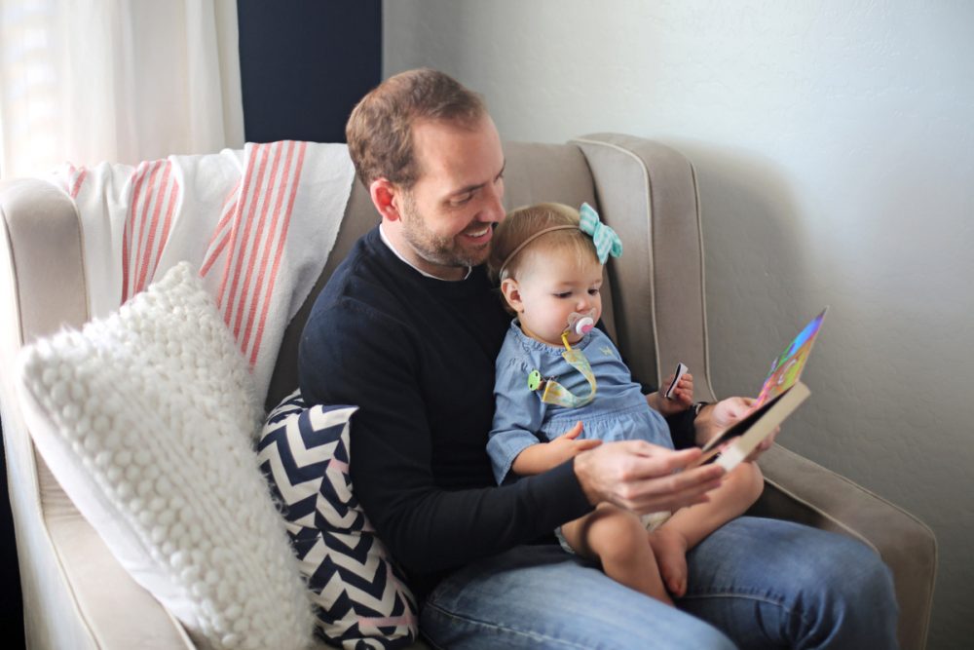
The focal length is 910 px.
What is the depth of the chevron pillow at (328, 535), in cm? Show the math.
Endpoints: (295, 390), (375, 649)
Physical size ≈ 36.4 cm
Apparent size = √((375 − 295)² + (649 − 390)²) = 271 px
Distance from the camera = focal length × physical size / apparent size = 910 × 36.4 / 271 = 122.2 cm
